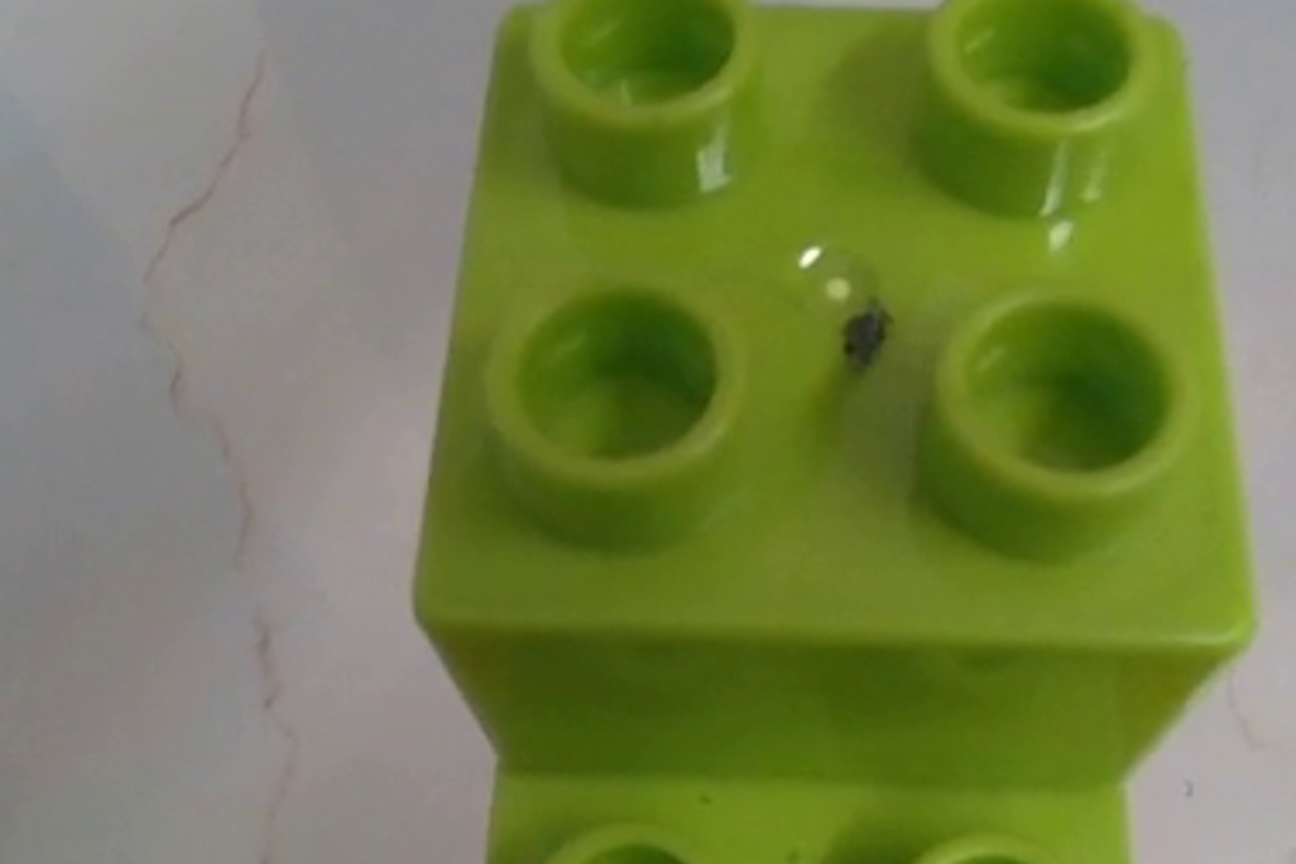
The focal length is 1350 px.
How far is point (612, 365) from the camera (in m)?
0.06
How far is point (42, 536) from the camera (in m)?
0.24
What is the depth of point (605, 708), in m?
0.07
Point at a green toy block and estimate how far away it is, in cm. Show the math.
Position in the image: (845, 553)
Opposite edges: (461, 682), (1205, 682)
Size in pixels = 1205 - 461 = 744 px
Real size ≈ 3.4 cm
Depth = focal length * real size / size in pixels = 1350 * 3.4 / 744 = 6.2 cm
